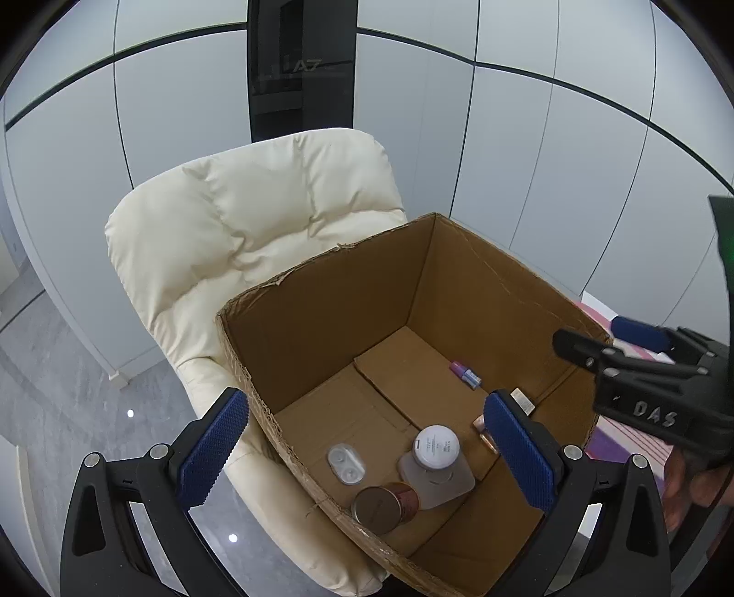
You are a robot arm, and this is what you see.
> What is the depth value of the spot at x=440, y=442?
30.3 centimetres.
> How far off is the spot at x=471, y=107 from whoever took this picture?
111.5 centimetres.
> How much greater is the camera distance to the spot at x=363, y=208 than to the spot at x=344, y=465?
18.4 centimetres.
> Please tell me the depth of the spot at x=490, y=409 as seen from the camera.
10.0 centimetres.
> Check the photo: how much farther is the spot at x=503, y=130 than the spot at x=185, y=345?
75.3 centimetres.
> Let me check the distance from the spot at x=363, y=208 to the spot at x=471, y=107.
121.1 centimetres.
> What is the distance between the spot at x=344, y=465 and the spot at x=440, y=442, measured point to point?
12.2 centimetres.
